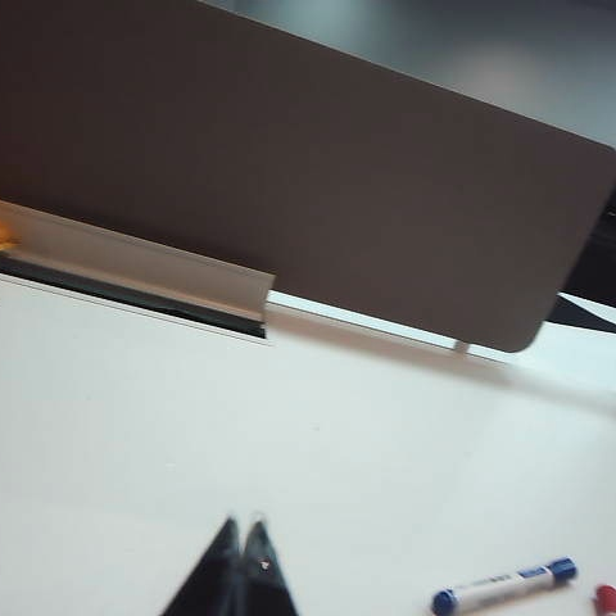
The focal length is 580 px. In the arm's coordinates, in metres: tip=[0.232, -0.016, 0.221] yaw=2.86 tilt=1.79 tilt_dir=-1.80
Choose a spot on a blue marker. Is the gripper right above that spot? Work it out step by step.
Blue marker: pixel (502, 585)
Where the gripper would land: below the image
Offset right in the image ≈ 0.204 m
Offset up in the image ≈ 0.260 m
Image right, in the arm's axes = (cos(yaw), sin(yaw)) = (cos(2.86), sin(2.86)) = (-0.961, 0.278)
Image up, in the arm's axes = (-sin(yaw), cos(yaw)) = (-0.278, -0.961)
Move = offset right * image right + offset up * image up = 0.204 * (-0.961, 0.278) + 0.260 * (-0.278, -0.961) = (-0.268, -0.193) m
Target = tip + move = (0.232, -0.016) + (-0.268, -0.193) = (-0.036, -0.209) m
Length of the move = sqrt((-0.268)^2 + (-0.193)^2) = 0.330 m
Lined up (within 0.02 m)? 0.330 >= 0.02, so no
